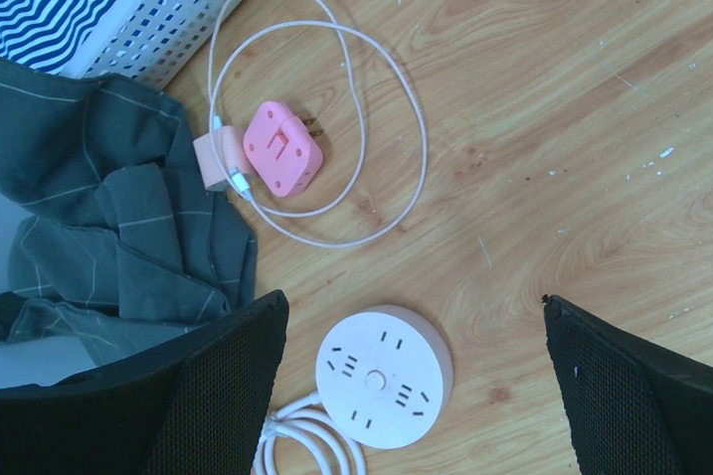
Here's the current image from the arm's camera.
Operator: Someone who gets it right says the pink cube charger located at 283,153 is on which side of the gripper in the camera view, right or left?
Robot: left
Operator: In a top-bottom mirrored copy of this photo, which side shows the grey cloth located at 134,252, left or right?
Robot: left
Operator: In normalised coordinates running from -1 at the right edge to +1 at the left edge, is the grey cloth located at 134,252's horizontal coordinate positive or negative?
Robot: positive
